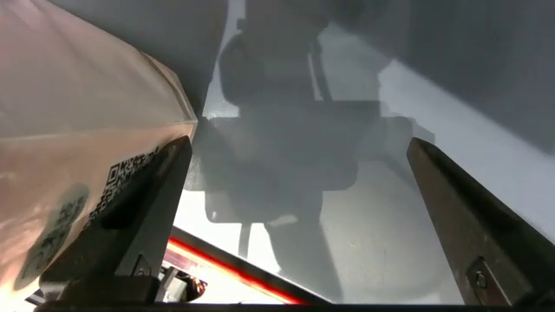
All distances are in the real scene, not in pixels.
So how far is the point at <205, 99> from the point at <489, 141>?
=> 15.6 centimeters
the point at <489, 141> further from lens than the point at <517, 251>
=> yes
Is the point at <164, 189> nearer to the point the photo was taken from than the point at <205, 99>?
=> yes
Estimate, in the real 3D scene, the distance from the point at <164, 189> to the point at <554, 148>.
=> 20.3 centimeters
